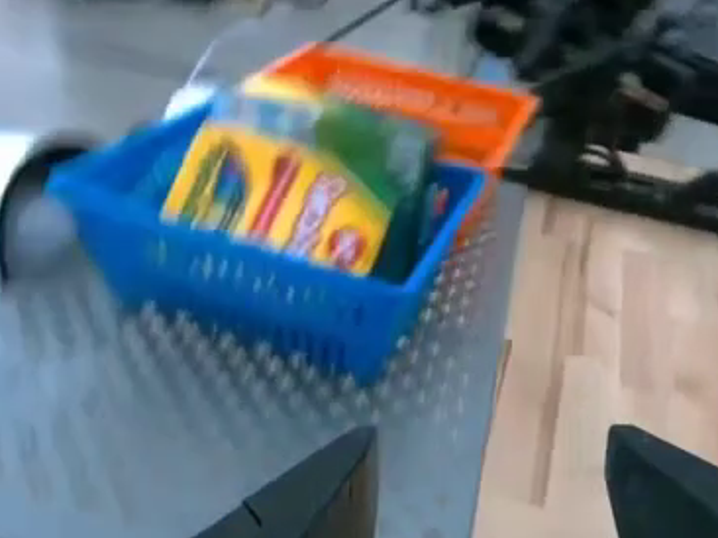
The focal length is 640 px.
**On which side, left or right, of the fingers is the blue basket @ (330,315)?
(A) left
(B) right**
A

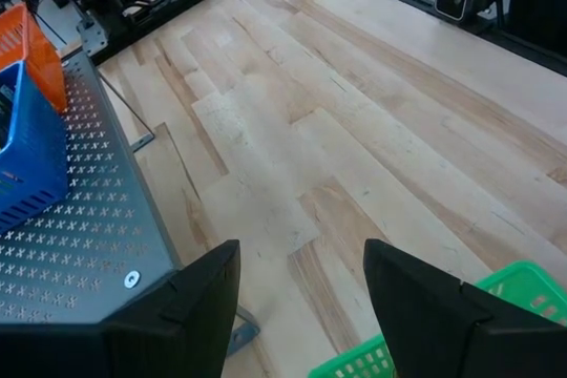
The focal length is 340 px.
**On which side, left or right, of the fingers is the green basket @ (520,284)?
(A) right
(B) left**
A

